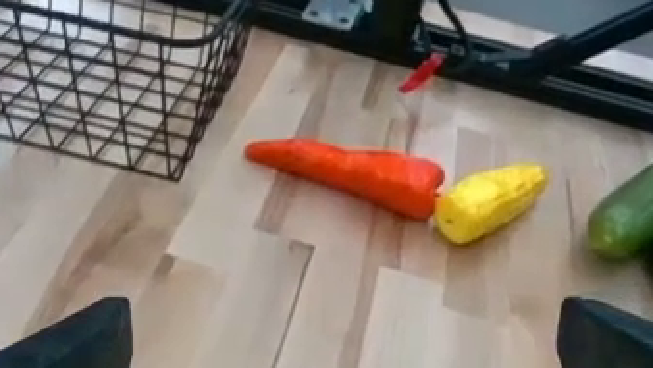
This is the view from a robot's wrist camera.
> Viewed in portrait after a clockwise quarter-turn, does the green cucumber near [630, 220] lie toward the bottom or top?
[a] bottom
[b] top
[a]
> Suppose the image is cut down the middle and the two halves trade places. Would the yellow corn cob near [499, 191] then sit in the right-hand half?
[a] yes
[b] no
[b]
> Does nudging the green cucumber near [630, 220] on its right side, as the camera sees it, move it closer or farther, relative to the orange carrot near [395, 180]?
[a] farther
[b] closer
[b]
> To crop this photo so the orange carrot near [395, 180] stays in but the yellow corn cob near [499, 191] is cut off, which side should I trim from, right or left?
[a] right
[b] left
[a]
